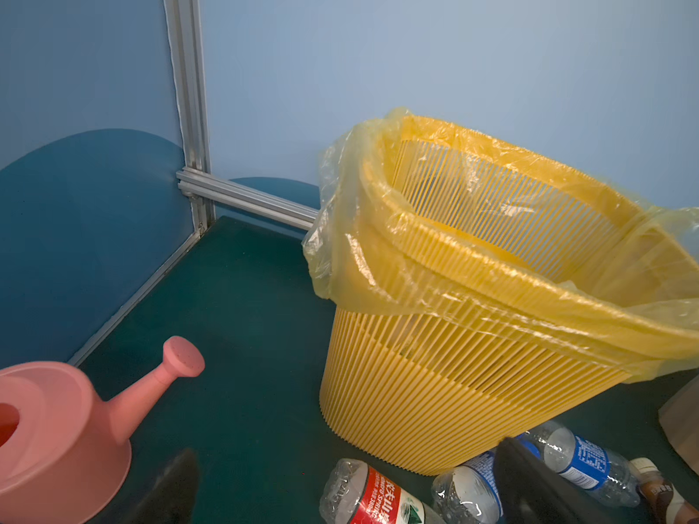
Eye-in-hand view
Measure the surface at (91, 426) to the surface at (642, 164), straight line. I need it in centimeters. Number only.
69.1
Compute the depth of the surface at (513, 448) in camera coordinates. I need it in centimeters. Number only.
8.1
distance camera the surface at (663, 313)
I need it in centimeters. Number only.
16.7
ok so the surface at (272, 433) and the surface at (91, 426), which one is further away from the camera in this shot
surface at (272, 433)
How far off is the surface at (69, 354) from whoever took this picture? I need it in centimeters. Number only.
36.3
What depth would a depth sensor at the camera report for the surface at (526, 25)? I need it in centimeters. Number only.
37.9
